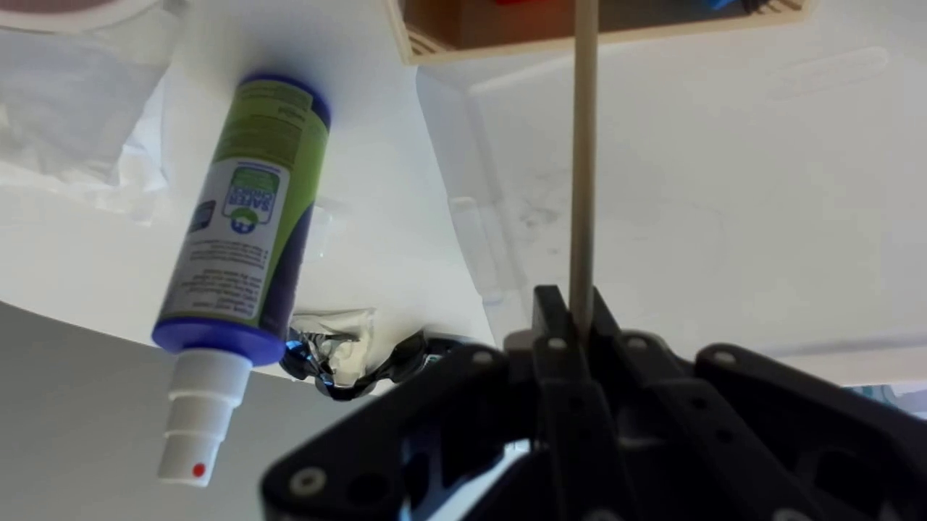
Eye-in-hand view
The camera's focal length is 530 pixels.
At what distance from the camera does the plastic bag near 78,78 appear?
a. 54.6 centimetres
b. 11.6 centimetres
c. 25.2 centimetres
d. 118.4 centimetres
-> c
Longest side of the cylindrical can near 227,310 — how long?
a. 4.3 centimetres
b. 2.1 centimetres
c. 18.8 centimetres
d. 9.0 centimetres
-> c
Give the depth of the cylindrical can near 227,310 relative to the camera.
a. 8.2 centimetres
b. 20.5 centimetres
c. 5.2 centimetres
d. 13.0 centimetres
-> b
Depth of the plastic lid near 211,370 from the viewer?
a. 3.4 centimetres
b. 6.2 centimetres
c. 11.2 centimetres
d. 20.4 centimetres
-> d
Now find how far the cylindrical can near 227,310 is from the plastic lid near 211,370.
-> 2.4 centimetres.
